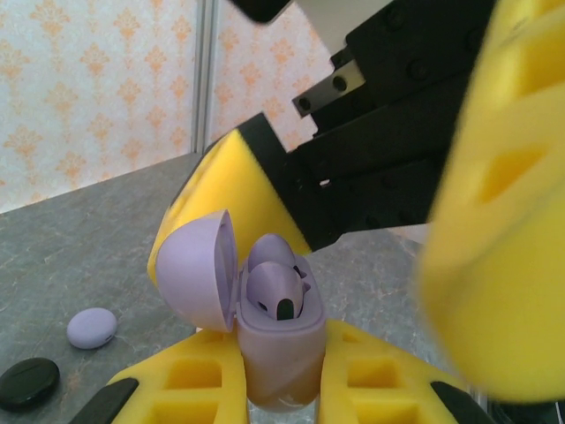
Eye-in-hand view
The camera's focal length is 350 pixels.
- distance from camera to the lavender disc located at (91, 326): 14.8 inches
- distance from camera to the black disc located at (26, 382): 12.3 inches
- distance from camera to point (217, 353): 2.8 inches
